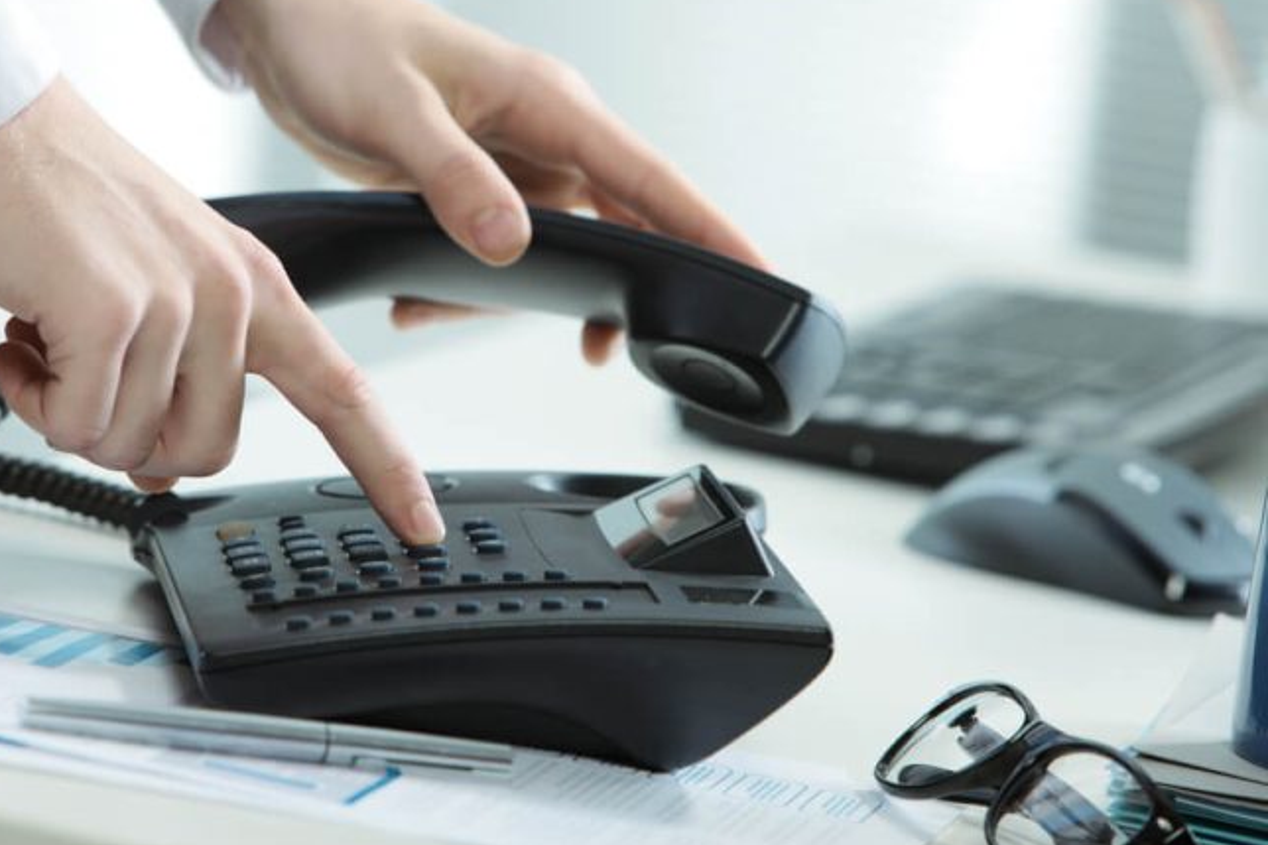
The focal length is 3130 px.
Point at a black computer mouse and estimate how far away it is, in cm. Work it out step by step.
Position in the image: (1095, 526)
Opposite edges: (930, 503), (1253, 554)
Apparent size = √((1253 - 930)² + (554 - 503)²) = 327 px
Physical size ≈ 11.8 cm
Depth = focal length × physical size / apparent size = 3130 × 11.8 / 327 = 112.9 cm
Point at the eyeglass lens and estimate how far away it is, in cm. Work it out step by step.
Position in the image: (957, 737)
Opposite edges: (888, 777), (1018, 704)
Apparent size = √((1018 - 888)² + (777 - 704)²) = 149 px
Physical size ≈ 4.2 cm
Depth = focal length × physical size / apparent size = 3130 × 4.2 / 149 = 88.2 cm
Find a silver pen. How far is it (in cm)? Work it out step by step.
Position in the image: (262, 737)
Opposite edges: (22, 714), (510, 761)
Apparent size = √((510 - 22)² + (761 - 714)²) = 490 px
Physical size ≈ 12.9 cm
Depth = focal length × physical size / apparent size = 3130 × 12.9 / 490 = 82.4 cm
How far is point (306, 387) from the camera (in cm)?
88.9
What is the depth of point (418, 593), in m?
0.855
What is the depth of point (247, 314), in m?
0.871
